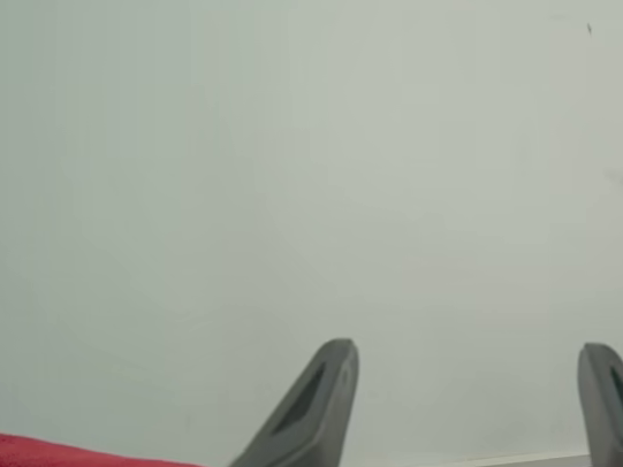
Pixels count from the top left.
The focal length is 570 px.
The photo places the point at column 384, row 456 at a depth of 782 millimeters.
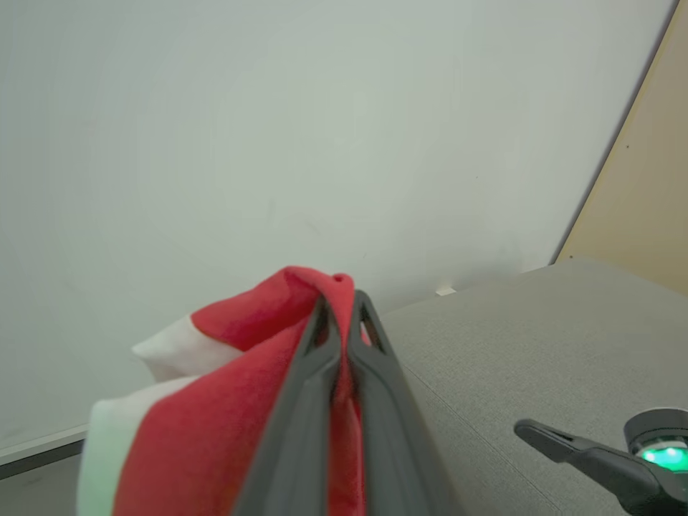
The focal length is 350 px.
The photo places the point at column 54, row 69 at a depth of 410 millimeters.
